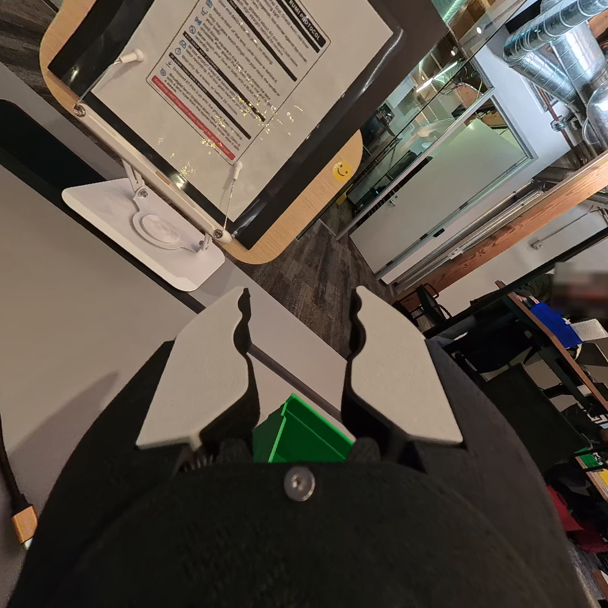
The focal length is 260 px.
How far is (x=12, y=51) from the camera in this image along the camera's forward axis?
1.51 meters

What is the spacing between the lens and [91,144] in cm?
46.7

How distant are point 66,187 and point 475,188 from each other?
4391 mm

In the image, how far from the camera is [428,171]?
3952 mm

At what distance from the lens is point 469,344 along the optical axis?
7.688 feet

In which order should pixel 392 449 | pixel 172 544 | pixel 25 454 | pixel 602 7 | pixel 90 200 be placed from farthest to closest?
pixel 602 7 > pixel 90 200 > pixel 25 454 > pixel 392 449 > pixel 172 544

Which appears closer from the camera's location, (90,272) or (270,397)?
(90,272)

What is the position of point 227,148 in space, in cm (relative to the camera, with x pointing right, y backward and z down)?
(-9.5, -32.1, -19.4)

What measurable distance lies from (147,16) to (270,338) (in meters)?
0.46

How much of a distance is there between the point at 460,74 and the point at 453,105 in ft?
1.18

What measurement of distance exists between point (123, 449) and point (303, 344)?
1.692 feet

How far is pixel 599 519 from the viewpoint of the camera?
3.20 meters

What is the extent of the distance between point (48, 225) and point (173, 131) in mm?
203

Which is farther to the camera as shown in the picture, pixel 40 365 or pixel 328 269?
pixel 328 269

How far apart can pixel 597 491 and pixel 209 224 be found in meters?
4.66

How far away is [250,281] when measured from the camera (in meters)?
0.57

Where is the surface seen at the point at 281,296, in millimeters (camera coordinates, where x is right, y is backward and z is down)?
(-170, -1973, -56)

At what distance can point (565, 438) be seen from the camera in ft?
3.43

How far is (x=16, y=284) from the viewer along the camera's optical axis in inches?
10.71

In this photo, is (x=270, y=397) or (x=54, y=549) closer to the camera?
(x=54, y=549)

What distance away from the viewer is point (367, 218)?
4.83 meters

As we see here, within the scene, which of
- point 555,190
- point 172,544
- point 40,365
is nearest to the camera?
point 172,544

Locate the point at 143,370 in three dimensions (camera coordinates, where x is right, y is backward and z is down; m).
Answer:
(-0.050, -0.080, 0.021)
